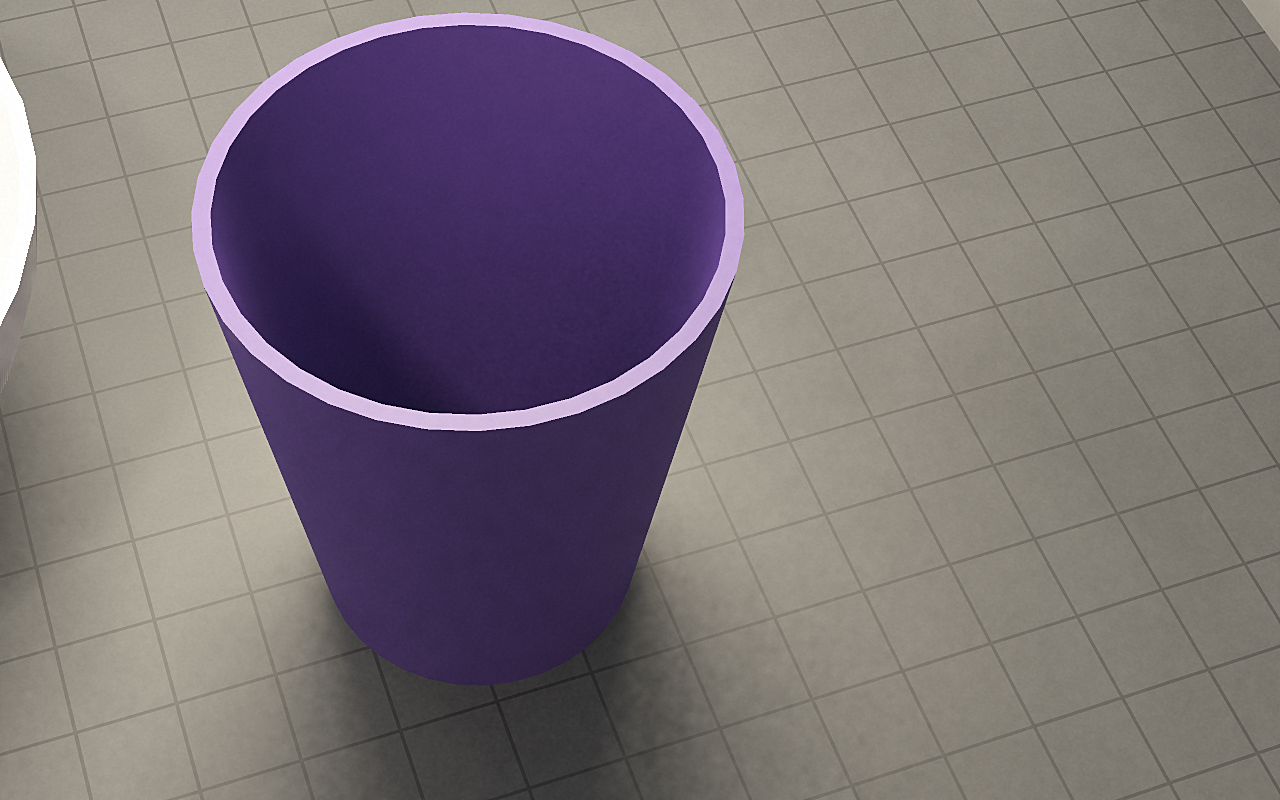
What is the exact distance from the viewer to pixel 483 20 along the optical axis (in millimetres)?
365

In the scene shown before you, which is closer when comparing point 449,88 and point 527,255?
point 449,88

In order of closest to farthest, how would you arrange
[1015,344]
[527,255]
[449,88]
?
[449,88], [527,255], [1015,344]

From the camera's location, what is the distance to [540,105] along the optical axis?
37.5cm

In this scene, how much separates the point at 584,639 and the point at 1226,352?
16.0 centimetres

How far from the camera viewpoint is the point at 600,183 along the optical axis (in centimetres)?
38.1

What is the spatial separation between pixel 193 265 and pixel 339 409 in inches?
6.27

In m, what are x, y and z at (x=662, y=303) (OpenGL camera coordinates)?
(0.004, 0.017, -0.382)

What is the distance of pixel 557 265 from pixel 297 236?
0.172 ft

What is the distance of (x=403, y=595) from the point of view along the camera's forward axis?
1.223ft

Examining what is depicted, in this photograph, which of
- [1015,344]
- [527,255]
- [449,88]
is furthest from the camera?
[1015,344]

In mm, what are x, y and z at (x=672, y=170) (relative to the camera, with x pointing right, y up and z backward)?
(6, 40, -364)

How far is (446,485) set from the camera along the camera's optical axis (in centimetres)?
33.0

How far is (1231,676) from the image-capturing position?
415 millimetres

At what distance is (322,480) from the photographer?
34.5cm

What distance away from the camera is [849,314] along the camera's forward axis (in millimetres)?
463

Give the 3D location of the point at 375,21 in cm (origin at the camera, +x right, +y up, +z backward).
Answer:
(-6.4, 9.1, -51.0)

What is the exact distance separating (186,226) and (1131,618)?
22.0 centimetres

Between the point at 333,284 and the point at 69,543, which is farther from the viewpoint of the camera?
the point at 69,543

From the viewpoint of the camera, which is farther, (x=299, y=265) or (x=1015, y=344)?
(x=1015, y=344)

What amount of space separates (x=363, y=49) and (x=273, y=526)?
4.31 inches

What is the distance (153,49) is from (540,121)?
0.161m

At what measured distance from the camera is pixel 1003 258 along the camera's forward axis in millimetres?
475
